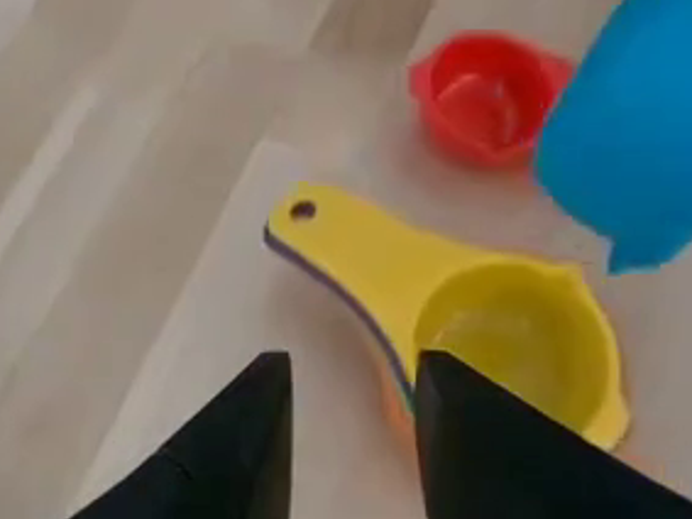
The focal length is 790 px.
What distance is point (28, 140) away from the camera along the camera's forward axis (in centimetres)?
36.4

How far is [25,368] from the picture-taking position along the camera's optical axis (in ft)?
1.058

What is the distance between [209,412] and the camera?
84 millimetres

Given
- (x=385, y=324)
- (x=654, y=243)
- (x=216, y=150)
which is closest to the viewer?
(x=654, y=243)

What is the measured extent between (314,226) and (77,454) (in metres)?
0.133

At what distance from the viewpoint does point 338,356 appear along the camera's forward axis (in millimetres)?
336

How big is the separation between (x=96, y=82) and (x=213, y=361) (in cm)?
15.3

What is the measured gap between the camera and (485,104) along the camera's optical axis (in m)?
0.379

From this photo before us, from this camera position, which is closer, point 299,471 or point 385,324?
point 385,324

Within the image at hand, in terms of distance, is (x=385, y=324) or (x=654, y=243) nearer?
(x=654, y=243)

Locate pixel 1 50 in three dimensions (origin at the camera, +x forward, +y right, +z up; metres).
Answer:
(0.381, -0.174, 0.105)

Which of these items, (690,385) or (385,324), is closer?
(385,324)

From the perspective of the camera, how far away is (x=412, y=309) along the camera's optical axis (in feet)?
0.907

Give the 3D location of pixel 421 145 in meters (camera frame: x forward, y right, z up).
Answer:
(0.377, 0.035, 0.054)

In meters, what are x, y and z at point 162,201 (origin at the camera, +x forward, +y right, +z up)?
(0.356, -0.084, 0.026)

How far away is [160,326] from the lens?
1.096 feet

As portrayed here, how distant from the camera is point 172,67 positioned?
38.4 centimetres

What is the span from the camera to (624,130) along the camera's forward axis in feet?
0.523

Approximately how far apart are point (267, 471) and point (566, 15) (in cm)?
38.5

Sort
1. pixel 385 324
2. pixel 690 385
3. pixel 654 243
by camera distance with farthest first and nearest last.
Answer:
pixel 690 385
pixel 385 324
pixel 654 243

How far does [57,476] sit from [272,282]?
0.389 feet

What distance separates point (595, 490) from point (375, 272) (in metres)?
0.216

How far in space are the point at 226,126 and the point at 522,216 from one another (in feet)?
0.471
